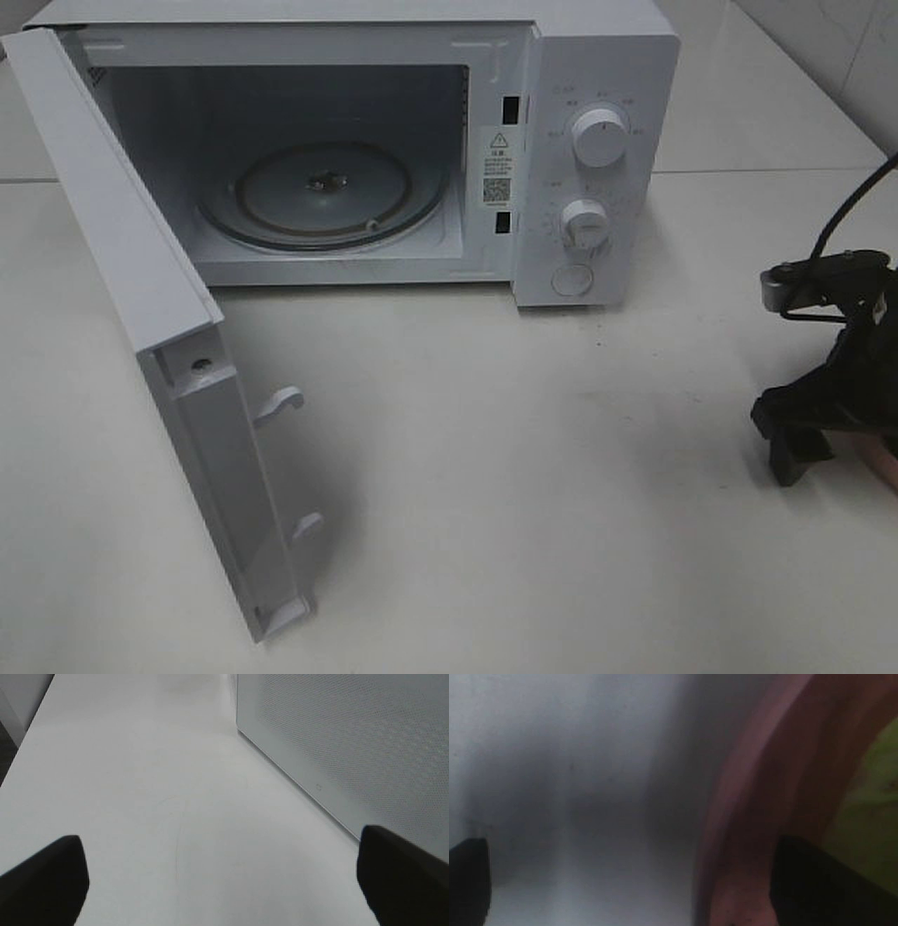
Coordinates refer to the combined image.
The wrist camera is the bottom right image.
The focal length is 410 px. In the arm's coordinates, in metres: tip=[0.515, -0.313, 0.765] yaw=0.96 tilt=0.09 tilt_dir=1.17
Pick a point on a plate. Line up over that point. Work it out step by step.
Plate: at (740, 851)
Going straight down, the gripper lands at: (628, 848)
Error right in the picture ≈ 0.030 m
Error up in the picture ≈ 0.005 m
Picture right, in the arm's axes = (cos(yaw), sin(yaw)) = (cos(0.96), sin(0.96)) = (0.574, 0.819)
Picture up, in the arm's axes = (-sin(yaw), cos(yaw)) = (-0.819, 0.574)
Move = error right * picture right + error up * picture up = 0.030 * (0.574, 0.819) + 0.005 * (-0.819, 0.574) = (0.013, 0.027) m
New position = tip + move = (0.515, -0.313) + (0.013, 0.027) = (0.528, -0.286) m
Length of the move = sqrt(0.013^2 + 0.027^2) = 0.030 m
Lined up to begin with (within 0.02 m)? 0.030 >= 0.02, so no
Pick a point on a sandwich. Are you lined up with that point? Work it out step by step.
Sandwich: at (882, 784)
Going straight down, the gripper lands at: (628, 848)
Error right in the picture ≈ 0.065 m
Error up in the picture ≈ 0.027 m
Picture right, in the arm's axes = (cos(yaw), sin(yaw)) = (cos(0.96), sin(0.96)) = (0.574, 0.819)
Picture up, in the arm's axes = (-sin(yaw), cos(yaw)) = (-0.819, 0.574)
Move = error right * picture right + error up * picture up = 0.065 * (0.574, 0.819) + 0.027 * (-0.819, 0.574) = (0.015, 0.069) m
New position = tip + move = (0.515, -0.313) + (0.015, 0.069) = (0.530, -0.244) m
Length of the move = sqrt(0.015^2 + 0.069^2) = 0.071 m
Lined up (within 0.02 m)? 0.071 >= 0.02, so no
